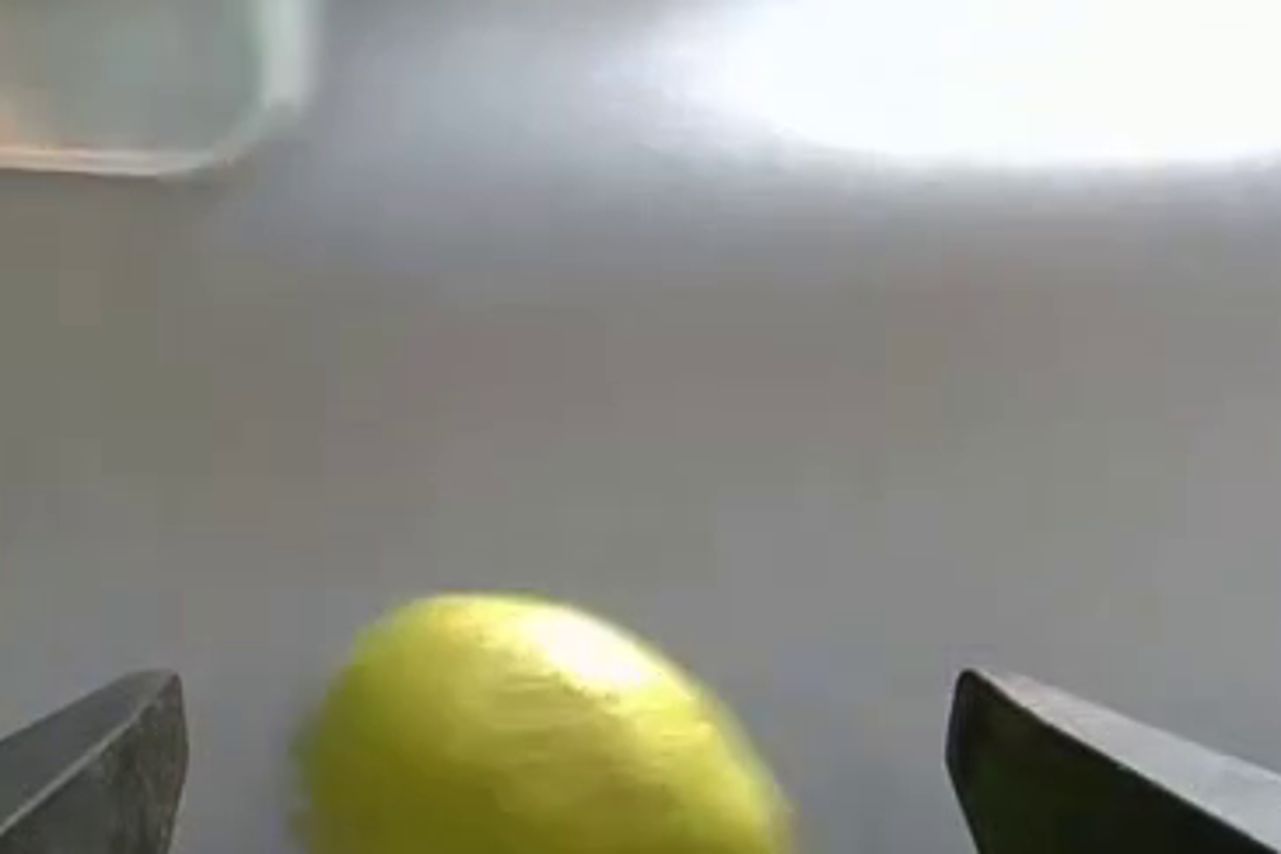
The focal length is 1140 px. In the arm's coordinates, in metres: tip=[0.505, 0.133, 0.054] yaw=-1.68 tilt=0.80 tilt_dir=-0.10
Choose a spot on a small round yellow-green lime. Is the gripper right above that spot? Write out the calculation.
Small round yellow-green lime: at (547, 817)
Spot straight below the gripper: (589, 785)
Gap right in the picture ~ -0.005 m
Gap up in the picture ~ -0.004 m
Picture right, in the arm's axes = (cos(yaw), sin(yaw)) = (cos(-1.68), sin(-1.68)) = (-0.109, -0.994)
Picture up, in the arm's axes = (-sin(yaw), cos(yaw)) = (0.994, -0.109)
Move = gap right * picture right + gap up * picture up = -0.005 * (-0.109, -0.994) + (-0.004) * (0.994, -0.109) = (-0.003, 0.005) m
Goal = tip + move = (0.505, 0.133) + (-0.003, 0.005) = (0.502, 0.138) m
Length of the move = sqrt((-0.003)**2 + 0.005**2) = 0.006 m
Lined up (within 0.02 m)? 0.006 < 0.02, so yes
